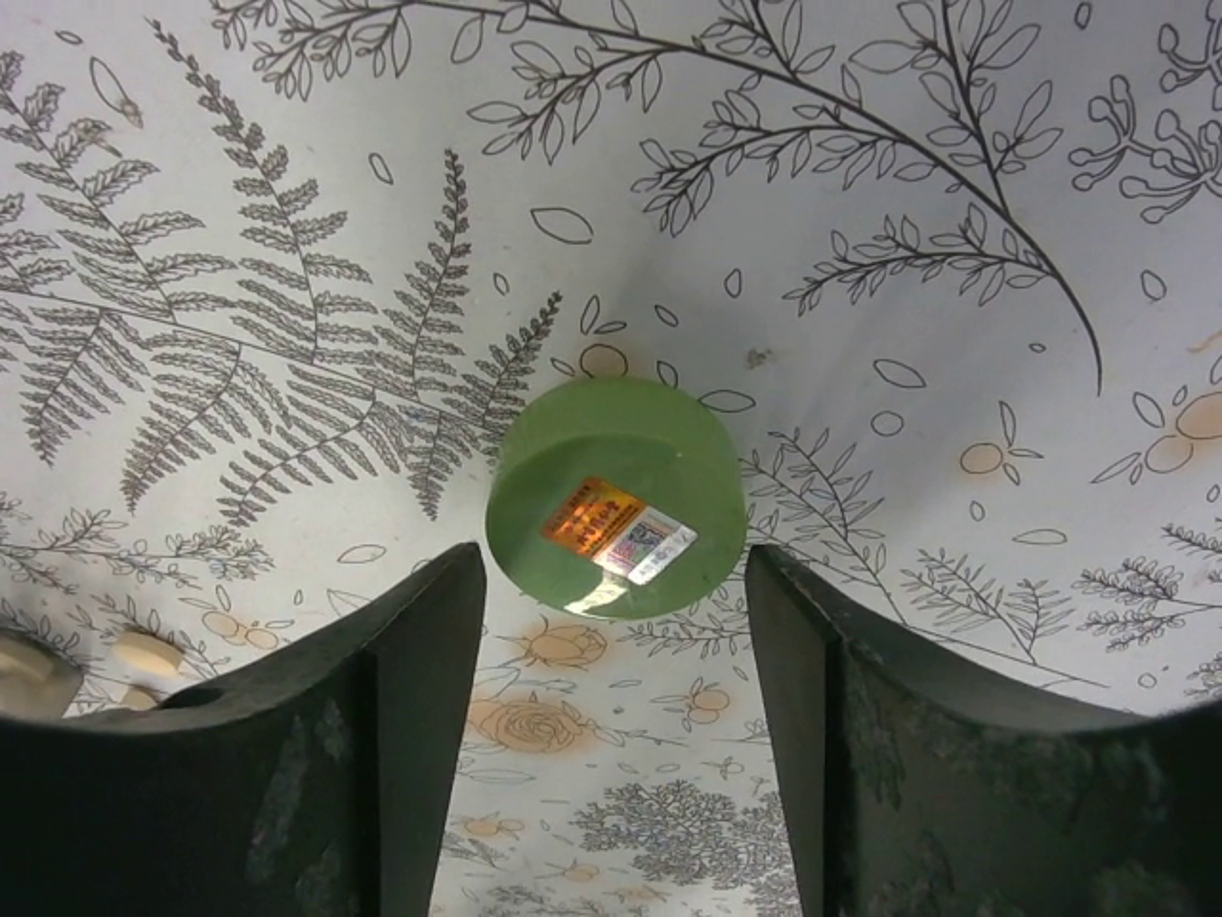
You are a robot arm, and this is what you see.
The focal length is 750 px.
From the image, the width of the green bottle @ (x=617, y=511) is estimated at 4.6 centimetres.
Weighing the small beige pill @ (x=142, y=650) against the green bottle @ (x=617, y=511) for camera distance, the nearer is the green bottle.
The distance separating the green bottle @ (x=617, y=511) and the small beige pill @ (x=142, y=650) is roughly 13.9 centimetres.
